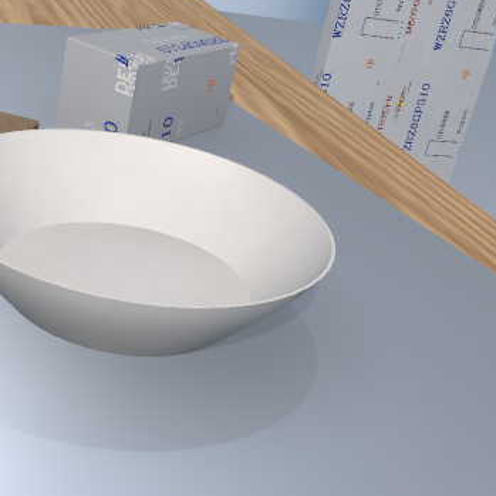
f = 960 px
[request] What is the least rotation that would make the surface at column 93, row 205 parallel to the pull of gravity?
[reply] 41°.
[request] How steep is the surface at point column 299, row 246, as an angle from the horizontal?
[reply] 53°.
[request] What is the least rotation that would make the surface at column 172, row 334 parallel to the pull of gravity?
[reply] 39°.
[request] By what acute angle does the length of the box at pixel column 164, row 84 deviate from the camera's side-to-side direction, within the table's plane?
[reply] 60°.
